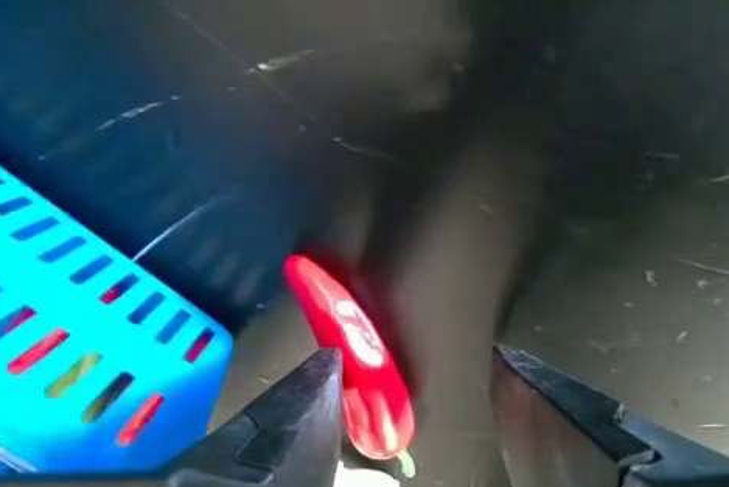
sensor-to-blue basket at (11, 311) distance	10 cm.
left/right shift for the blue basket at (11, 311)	8 cm to the left.
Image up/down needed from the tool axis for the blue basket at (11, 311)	Up.
